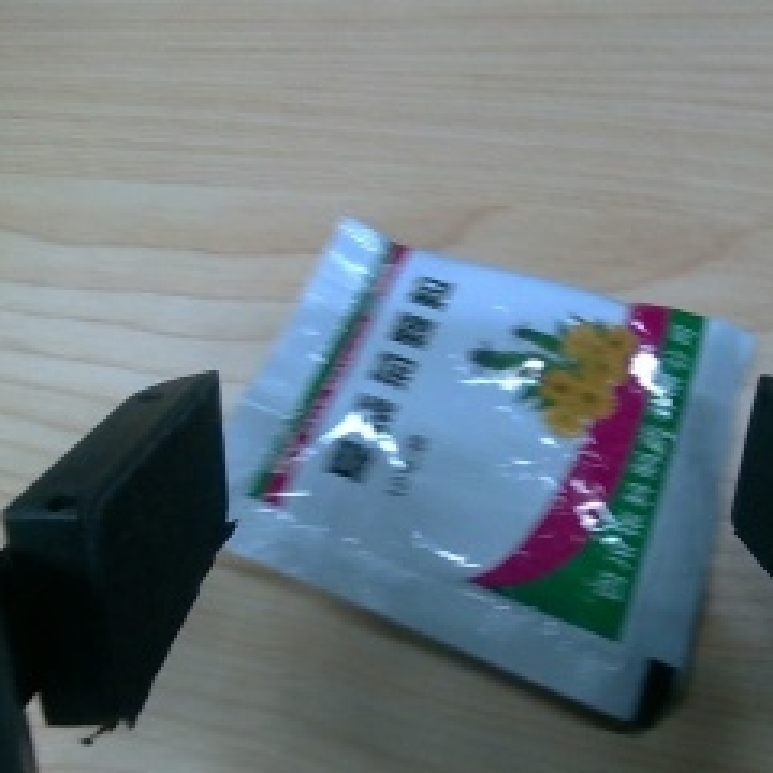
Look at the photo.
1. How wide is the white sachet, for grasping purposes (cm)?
8.6
